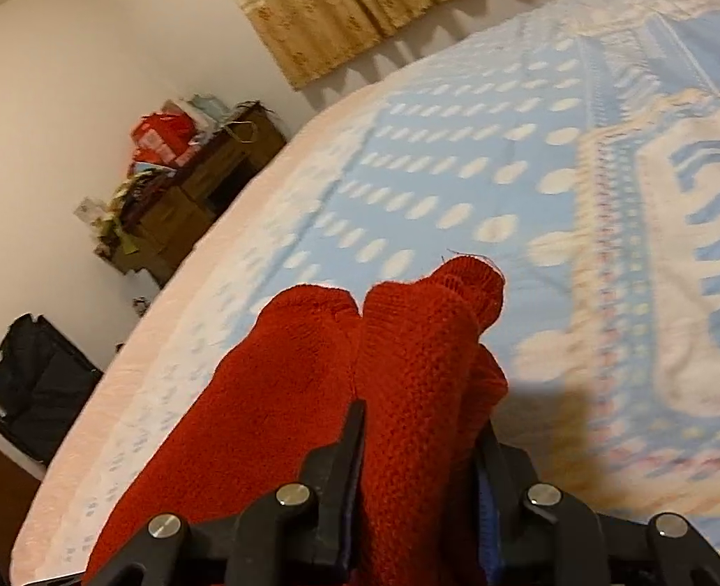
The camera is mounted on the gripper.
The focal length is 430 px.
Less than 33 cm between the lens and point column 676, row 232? Yes.
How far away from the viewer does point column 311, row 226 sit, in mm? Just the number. 549
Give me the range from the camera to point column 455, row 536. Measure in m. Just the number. 0.084
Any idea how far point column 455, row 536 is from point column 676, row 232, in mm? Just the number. 196
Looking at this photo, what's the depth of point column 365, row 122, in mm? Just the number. 755
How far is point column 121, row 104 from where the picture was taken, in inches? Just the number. 89.8
